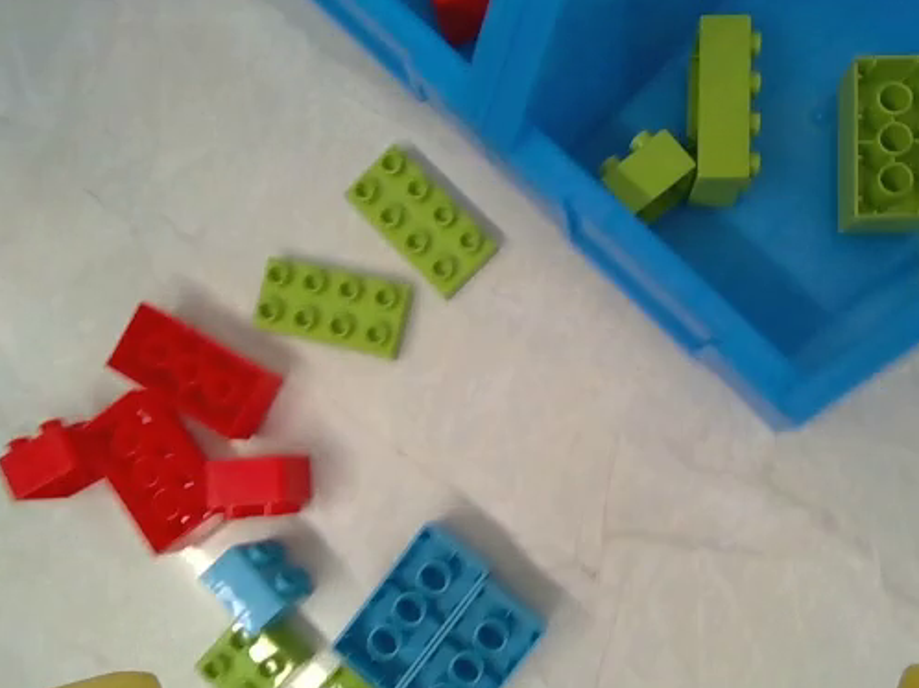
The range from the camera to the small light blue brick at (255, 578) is 28cm.
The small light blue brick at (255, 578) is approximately 3cm in width.
